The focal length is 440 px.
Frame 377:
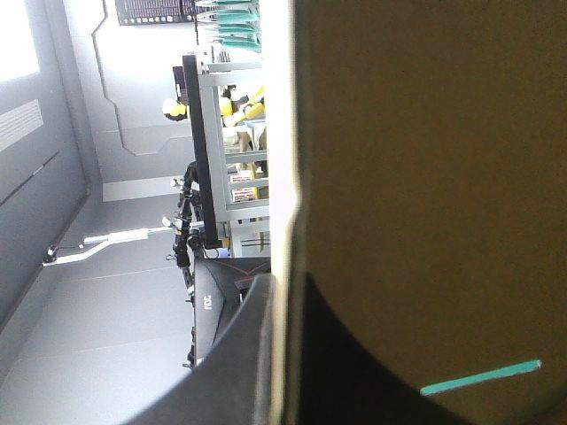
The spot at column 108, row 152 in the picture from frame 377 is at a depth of 5.01 metres.
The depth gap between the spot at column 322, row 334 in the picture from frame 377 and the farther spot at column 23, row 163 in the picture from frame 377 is 3.96 metres.
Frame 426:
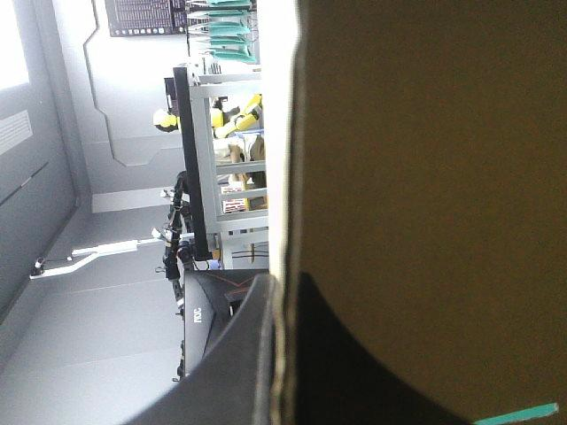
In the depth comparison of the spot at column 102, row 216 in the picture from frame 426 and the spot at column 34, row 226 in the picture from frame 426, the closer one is the spot at column 34, row 226 in the picture from frame 426.
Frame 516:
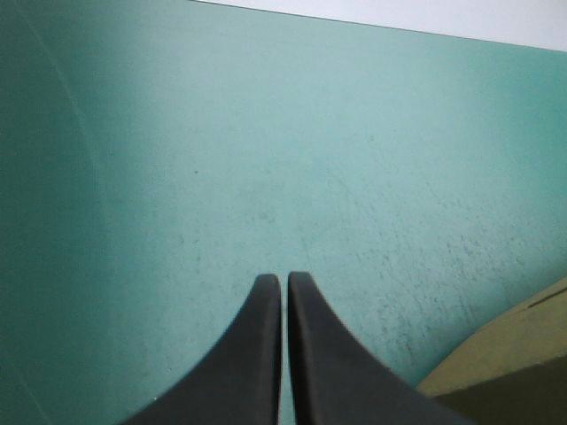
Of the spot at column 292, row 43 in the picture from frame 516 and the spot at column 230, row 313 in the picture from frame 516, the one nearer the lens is the spot at column 230, row 313 in the picture from frame 516.
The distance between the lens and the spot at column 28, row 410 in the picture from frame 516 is 0.27 metres.
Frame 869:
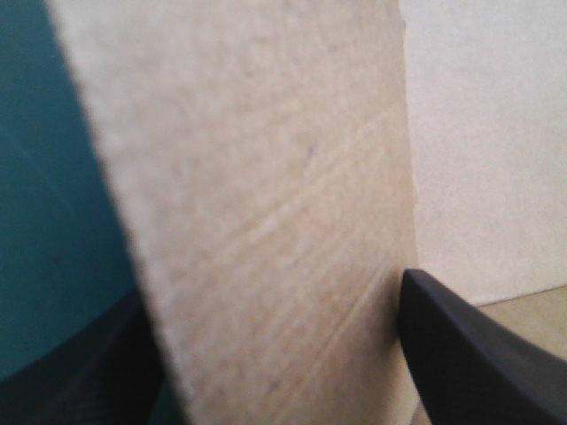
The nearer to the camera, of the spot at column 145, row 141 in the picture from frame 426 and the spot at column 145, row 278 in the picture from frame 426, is the spot at column 145, row 278 in the picture from frame 426.
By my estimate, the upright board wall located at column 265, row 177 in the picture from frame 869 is 0.07 metres from the camera.
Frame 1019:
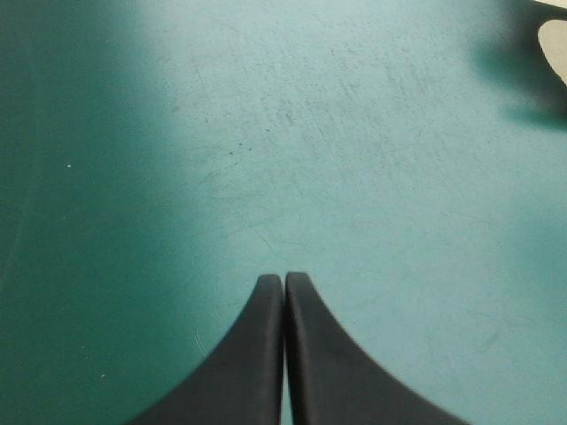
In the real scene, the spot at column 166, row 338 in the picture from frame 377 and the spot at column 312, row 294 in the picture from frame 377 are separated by 3.44 metres, point to point.
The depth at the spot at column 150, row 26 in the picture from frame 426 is 4.56 metres.
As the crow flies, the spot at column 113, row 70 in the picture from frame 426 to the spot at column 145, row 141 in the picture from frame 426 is 0.81 metres.
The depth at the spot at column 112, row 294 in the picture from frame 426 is 3.81 metres.
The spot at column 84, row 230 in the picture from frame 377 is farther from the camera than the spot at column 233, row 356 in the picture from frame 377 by 4.64 metres.
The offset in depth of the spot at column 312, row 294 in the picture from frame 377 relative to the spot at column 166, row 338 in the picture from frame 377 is -3.16 metres.
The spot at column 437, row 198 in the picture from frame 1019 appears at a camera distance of 0.35 metres.
